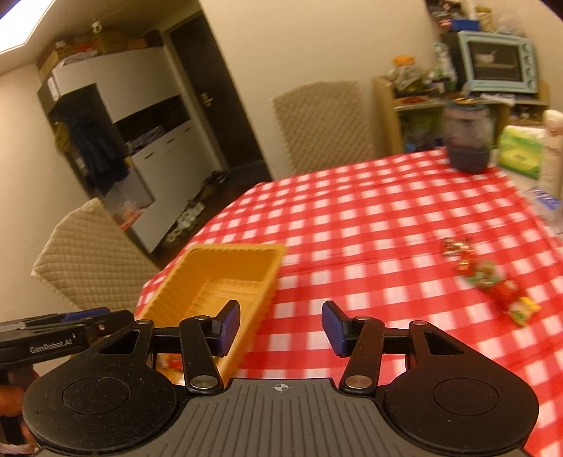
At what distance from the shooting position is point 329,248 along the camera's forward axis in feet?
1.526

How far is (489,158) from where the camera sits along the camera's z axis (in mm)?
447

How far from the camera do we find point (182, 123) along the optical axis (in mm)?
2709

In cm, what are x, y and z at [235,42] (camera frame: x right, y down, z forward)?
(-25.0, -111.5, 113.1)

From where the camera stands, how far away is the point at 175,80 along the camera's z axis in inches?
101.89

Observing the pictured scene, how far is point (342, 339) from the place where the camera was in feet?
0.302

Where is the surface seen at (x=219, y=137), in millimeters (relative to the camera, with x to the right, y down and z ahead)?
(-809, -1376, 3197)

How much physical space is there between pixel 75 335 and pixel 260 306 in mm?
251

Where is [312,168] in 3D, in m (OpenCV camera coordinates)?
(0.162, -0.376, 1.293)

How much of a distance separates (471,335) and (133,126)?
2.834m

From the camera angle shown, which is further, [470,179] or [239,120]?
[239,120]

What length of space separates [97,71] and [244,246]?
245.1 centimetres

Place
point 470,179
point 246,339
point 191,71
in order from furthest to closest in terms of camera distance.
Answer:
point 191,71 → point 470,179 → point 246,339

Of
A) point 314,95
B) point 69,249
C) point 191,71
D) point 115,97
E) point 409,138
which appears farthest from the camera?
point 191,71

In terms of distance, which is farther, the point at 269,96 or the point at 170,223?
the point at 170,223

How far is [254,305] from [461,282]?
0.960 ft

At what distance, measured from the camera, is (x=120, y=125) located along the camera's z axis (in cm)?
193.0

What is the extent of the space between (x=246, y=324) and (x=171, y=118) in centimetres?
311.0

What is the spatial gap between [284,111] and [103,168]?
1.640m

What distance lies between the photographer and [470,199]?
16.82 inches

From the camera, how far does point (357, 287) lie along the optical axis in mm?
376

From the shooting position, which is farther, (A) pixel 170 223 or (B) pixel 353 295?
(A) pixel 170 223

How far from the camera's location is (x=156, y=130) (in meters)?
2.490
